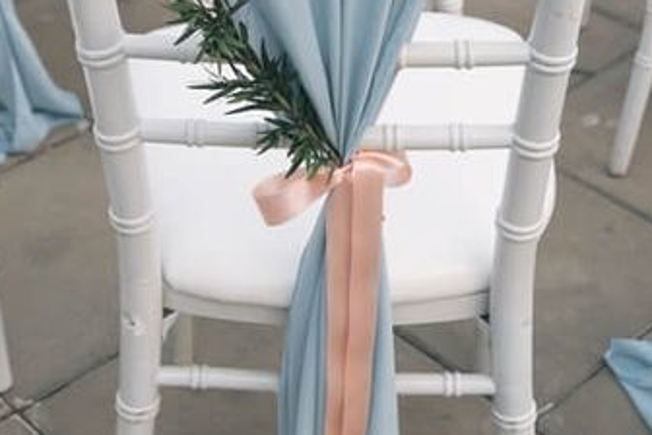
From the viewpoint of this photo, the draped blue fabric near (342, 59) is one hundred seventy centimetres away.
Comparing the rosemary sprig near (255, 82) and the point at (43, 426), the more distant object is the point at (43, 426).
For the peach ribbon near (340, 340) versus the point at (10, 379), the deeper object is the point at (10, 379).
Measured point to point, the peach ribbon near (340, 340) and the chair seat cushion near (412, 212) are fourteen centimetres apart.
In this image, the depth of the chair seat cushion near (412, 212) is roughly one hundred eighty-nine centimetres.
The rosemary sprig near (255, 82) lies at a distance from the draped blue fabric near (342, 59) of about seven centimetres.
Comparing the point at (486, 185) with the point at (604, 428), the nearer to the camera is the point at (486, 185).
